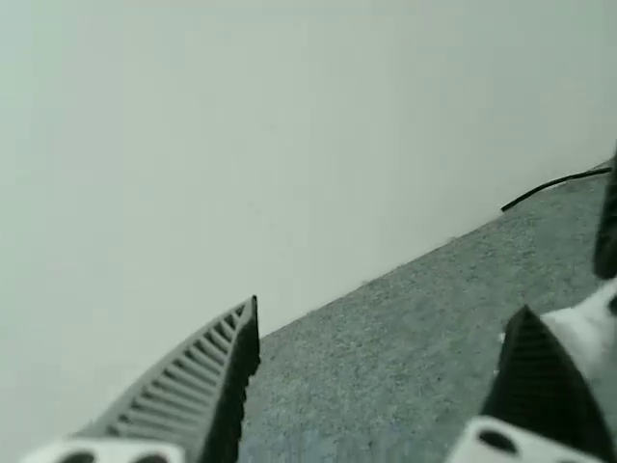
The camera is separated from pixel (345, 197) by 52.4 cm.
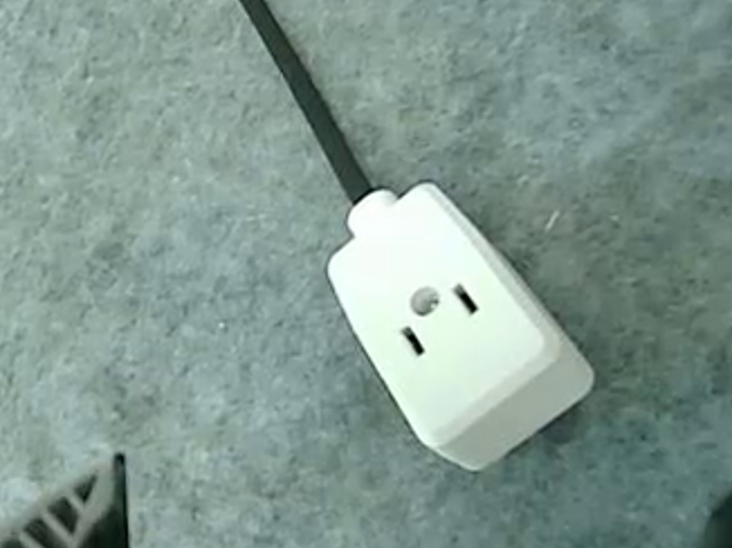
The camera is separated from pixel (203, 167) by 24.5 cm.
